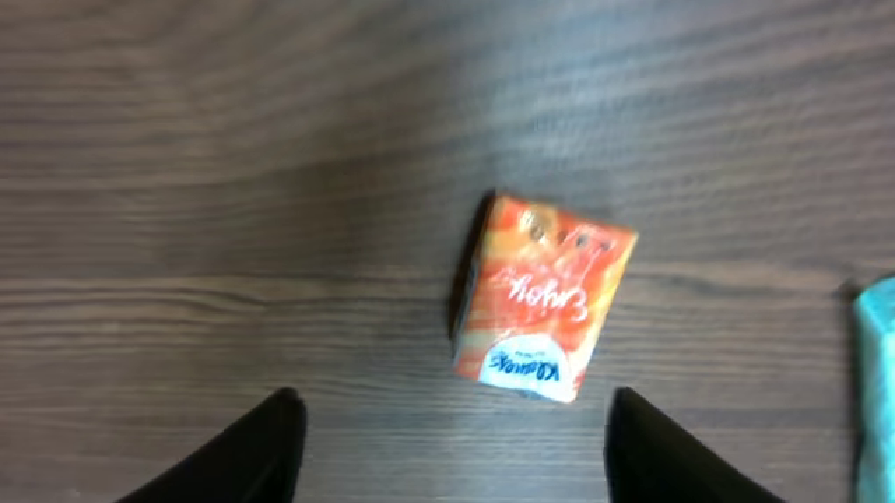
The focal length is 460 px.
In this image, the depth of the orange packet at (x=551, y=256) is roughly 165 millimeters.
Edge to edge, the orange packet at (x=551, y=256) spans 53 millimeters.
